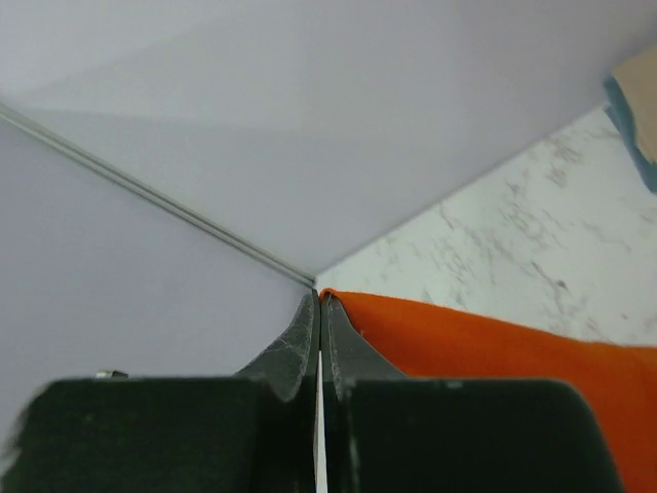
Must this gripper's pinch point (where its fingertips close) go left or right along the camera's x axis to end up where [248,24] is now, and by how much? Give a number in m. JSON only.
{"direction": "left", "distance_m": 0.128}

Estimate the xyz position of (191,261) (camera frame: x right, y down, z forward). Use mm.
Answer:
(-359, 37, 1062)

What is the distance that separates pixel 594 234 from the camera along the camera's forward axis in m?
0.586

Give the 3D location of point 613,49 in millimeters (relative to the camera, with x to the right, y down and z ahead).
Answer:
(446, -308, 618)

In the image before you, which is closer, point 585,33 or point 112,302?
point 585,33

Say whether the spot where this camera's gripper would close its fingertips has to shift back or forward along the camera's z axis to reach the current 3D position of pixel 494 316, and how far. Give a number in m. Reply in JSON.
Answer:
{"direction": "forward", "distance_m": 0.509}

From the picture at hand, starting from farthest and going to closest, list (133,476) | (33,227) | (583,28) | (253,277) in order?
(253,277)
(33,227)
(583,28)
(133,476)

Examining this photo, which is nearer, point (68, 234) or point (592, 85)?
point (592, 85)

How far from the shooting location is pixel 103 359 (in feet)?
2.770

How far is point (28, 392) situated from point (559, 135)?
3.611ft

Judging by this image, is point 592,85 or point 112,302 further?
point 112,302

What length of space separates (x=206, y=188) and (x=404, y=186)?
48.9cm

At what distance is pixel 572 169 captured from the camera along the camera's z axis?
0.672 m

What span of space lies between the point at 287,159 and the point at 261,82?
0.188 meters

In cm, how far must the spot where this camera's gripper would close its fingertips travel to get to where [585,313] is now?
53.6

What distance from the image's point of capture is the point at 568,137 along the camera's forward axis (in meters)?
0.714

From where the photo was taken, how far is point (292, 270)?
1.239 metres

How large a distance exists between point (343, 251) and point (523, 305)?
0.579 meters

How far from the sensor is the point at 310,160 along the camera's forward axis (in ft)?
2.911

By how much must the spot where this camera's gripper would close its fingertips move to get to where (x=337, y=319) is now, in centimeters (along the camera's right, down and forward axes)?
(0.5, 0.0, -3.4)

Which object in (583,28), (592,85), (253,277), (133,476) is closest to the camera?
(133,476)

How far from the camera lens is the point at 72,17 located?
2.295ft

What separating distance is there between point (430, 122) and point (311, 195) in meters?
0.335

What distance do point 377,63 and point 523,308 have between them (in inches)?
18.58

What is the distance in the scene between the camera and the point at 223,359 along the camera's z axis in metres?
1.012

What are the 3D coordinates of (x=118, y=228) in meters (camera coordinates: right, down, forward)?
(-0.508, -0.046, 0.972)

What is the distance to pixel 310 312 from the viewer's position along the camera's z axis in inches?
4.81
